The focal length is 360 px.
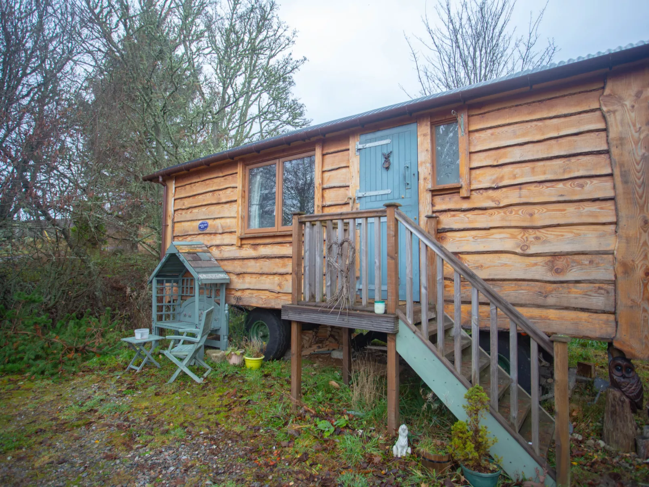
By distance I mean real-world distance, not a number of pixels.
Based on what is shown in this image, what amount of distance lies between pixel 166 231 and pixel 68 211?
179 cm

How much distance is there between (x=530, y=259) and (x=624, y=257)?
0.76 m

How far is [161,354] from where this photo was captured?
6.20 metres

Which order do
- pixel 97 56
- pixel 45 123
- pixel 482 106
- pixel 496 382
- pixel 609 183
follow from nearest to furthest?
pixel 496 382
pixel 609 183
pixel 482 106
pixel 45 123
pixel 97 56

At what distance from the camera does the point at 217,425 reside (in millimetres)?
3637

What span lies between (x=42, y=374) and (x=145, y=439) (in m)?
3.01

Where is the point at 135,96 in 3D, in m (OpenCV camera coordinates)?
(-5.11, -3.97, 9.69)

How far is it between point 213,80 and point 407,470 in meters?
13.0

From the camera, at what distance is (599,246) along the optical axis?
339 centimetres

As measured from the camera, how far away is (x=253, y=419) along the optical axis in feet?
12.3

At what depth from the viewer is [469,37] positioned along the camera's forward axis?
1200 centimetres

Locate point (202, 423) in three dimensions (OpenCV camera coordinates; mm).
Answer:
(-1257, 1849, 3682)

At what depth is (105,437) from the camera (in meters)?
3.41

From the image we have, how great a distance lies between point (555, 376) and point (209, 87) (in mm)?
13077

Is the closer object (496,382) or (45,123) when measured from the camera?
(496,382)

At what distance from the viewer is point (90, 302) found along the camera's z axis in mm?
7309

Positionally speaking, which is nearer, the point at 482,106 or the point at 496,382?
the point at 496,382

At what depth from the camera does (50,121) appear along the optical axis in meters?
6.59

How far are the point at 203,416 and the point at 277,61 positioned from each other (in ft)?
41.4

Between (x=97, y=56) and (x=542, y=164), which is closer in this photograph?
(x=542, y=164)

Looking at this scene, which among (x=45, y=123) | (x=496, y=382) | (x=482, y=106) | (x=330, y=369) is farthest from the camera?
(x=45, y=123)

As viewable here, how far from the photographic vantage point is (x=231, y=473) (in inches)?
111

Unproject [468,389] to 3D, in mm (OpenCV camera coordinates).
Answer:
(1153, 1171, 2875)
